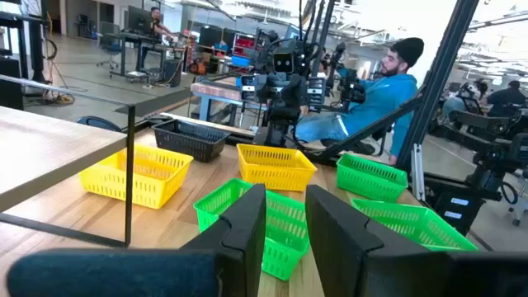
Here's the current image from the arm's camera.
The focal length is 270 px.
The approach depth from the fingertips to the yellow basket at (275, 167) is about thirty-nine centimetres.
